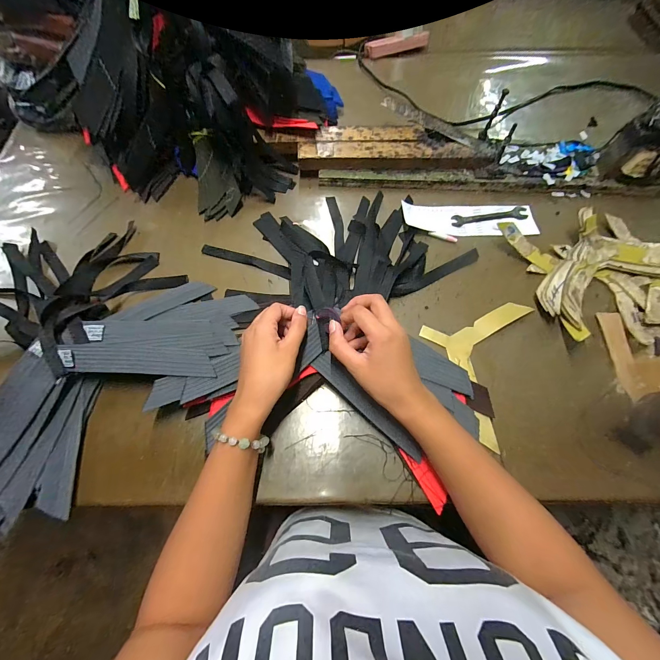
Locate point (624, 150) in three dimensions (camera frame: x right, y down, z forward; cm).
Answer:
(45.5, -27.7, 46.9)

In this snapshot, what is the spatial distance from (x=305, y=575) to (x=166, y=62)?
62.4cm

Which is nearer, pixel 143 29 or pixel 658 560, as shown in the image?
pixel 143 29

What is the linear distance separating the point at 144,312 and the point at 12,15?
1.702ft

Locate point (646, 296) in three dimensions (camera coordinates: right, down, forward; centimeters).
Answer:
(44.7, -4.7, 42.9)

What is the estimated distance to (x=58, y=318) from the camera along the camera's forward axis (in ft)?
1.23

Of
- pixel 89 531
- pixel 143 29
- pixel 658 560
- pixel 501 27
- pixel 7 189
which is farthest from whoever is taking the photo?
pixel 501 27

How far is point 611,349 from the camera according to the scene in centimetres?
39.8

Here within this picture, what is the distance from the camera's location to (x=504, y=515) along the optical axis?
0.892 feet

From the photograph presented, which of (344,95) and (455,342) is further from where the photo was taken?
(344,95)

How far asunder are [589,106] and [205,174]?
29.45 inches

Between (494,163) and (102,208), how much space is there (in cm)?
65.6

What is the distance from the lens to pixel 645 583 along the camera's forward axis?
1.548 ft

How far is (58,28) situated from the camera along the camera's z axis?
474mm

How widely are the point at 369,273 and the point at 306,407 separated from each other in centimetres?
19.2

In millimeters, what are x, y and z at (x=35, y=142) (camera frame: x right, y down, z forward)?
(-571, -364, 589)

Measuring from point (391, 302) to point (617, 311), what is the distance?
308 mm

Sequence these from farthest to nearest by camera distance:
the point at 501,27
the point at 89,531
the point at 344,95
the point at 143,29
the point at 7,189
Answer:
the point at 501,27, the point at 344,95, the point at 7,189, the point at 143,29, the point at 89,531

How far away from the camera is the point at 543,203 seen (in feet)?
1.68

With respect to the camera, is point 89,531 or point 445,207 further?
point 445,207

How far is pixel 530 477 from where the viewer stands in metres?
0.34

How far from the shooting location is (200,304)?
0.42 meters

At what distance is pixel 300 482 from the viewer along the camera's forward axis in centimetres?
33.8
